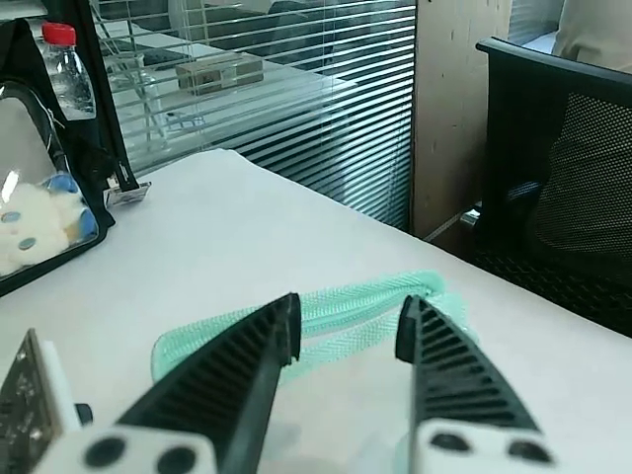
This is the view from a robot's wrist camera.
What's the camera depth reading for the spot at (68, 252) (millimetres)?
About 451mm.
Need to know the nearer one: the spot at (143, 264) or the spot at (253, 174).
The spot at (143, 264) sits closer.
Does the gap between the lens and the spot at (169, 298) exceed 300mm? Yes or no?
yes
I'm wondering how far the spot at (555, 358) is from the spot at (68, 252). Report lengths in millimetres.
Roughly 471mm in a straight line.
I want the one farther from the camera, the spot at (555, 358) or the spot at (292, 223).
The spot at (292, 223) is further away.
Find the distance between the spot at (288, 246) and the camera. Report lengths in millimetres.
I'd say 532mm.
